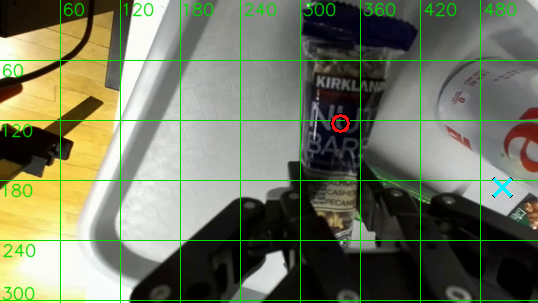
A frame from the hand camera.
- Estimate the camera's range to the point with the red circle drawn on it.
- 13.2 centimetres
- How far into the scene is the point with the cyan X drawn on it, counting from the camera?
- 25.7 centimetres
